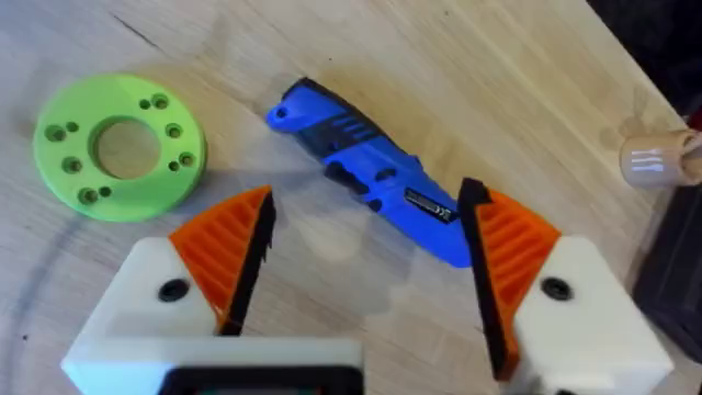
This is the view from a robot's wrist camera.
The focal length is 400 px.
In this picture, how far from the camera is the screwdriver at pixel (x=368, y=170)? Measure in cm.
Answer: 28.8 centimeters.
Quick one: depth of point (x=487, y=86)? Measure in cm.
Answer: 38.5 centimeters.
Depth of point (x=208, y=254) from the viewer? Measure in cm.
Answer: 13.3 centimeters.
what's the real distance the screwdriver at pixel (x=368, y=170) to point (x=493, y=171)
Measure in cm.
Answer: 15.4 centimeters.
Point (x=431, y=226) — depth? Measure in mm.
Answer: 303 millimeters.
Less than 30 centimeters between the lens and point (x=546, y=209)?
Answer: No.
